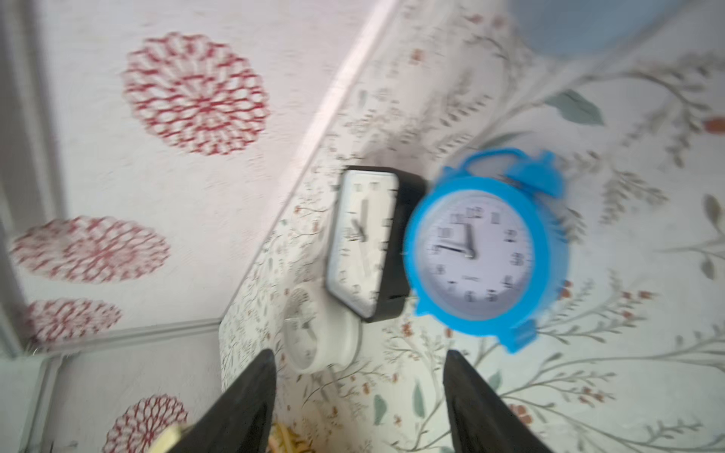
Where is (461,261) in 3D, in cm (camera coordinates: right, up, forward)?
(7.9, -2.8, 19.6)

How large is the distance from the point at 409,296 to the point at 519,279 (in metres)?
0.117

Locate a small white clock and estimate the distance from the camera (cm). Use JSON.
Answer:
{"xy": [314, 336], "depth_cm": 31.3}

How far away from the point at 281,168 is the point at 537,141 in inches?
16.60

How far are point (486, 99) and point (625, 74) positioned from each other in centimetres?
8.4

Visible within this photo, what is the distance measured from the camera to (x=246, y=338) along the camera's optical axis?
621 mm

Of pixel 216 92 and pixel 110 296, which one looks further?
pixel 110 296

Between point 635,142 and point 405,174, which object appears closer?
point 635,142

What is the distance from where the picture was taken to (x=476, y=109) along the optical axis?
8.78 inches

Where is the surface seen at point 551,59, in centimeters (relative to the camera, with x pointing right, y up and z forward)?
(13.8, 10.9, 18.2)

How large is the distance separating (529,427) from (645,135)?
0.615 feet

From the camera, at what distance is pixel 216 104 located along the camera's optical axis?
0.370m

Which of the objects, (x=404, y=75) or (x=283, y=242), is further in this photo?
(x=283, y=242)

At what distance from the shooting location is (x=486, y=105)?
0.709 feet

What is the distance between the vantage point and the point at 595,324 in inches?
6.08

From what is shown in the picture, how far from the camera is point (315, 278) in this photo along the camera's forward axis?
15.88 inches

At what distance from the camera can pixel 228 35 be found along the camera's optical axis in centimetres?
31.7

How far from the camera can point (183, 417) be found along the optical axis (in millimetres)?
713
